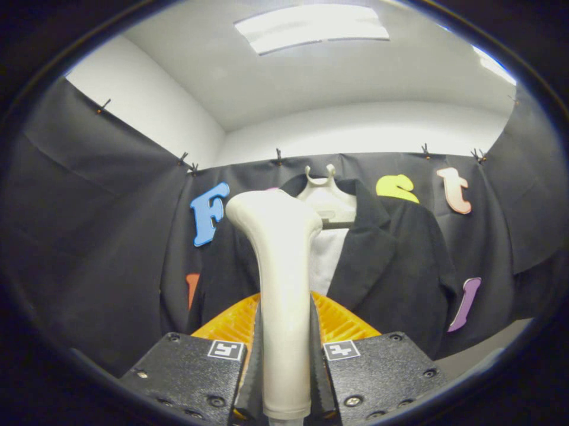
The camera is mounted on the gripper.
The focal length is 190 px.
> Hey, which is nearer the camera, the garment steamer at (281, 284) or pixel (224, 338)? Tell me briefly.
It looks like pixel (224, 338) is nearer.
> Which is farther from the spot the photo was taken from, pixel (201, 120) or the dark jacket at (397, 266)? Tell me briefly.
Farther: pixel (201, 120)
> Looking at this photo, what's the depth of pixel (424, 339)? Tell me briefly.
It's 139 millimetres away.
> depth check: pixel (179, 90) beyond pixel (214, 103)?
no
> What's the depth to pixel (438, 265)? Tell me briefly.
I'd estimate 197 millimetres.
